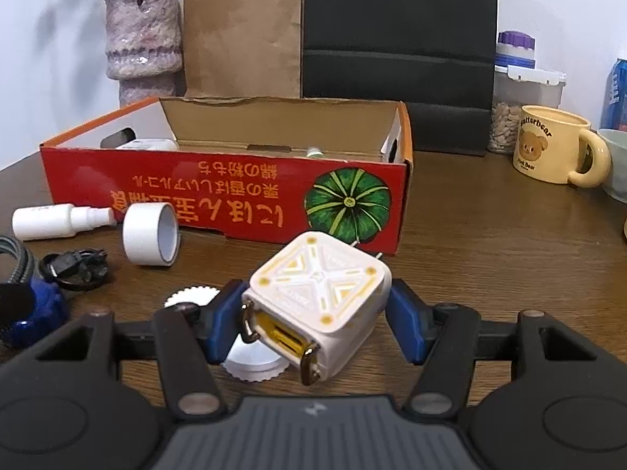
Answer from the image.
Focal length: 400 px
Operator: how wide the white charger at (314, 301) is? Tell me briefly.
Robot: Around 4.2 cm, I'd say.
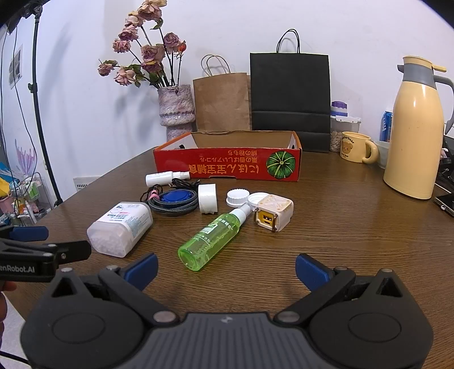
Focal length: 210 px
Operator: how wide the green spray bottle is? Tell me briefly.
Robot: Around 3.2 cm, I'd say.
